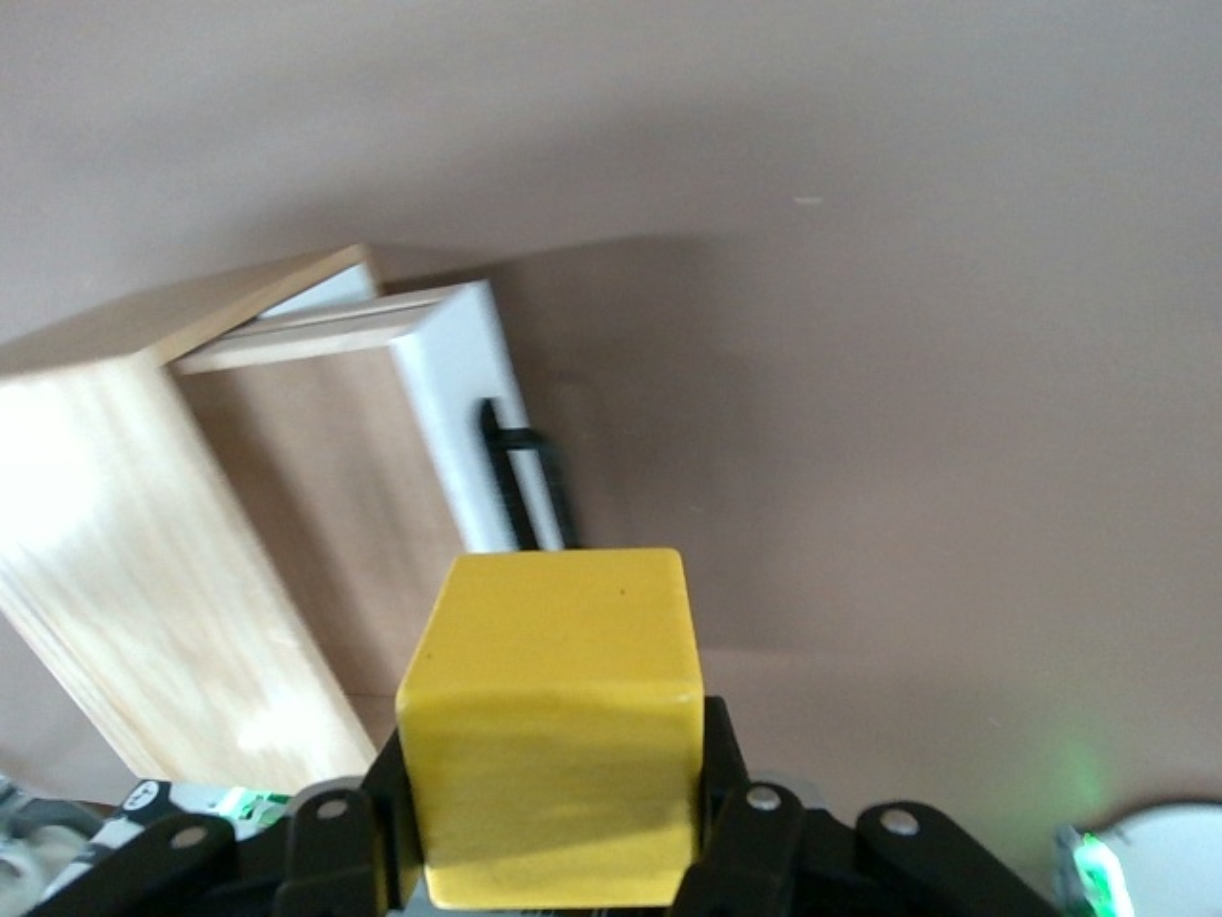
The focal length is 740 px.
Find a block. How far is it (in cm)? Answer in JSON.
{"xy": [554, 715], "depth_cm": 12.3}
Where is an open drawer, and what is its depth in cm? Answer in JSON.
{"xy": [337, 497], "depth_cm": 39.3}
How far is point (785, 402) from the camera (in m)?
0.513
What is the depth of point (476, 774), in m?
0.127
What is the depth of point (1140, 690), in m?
0.546
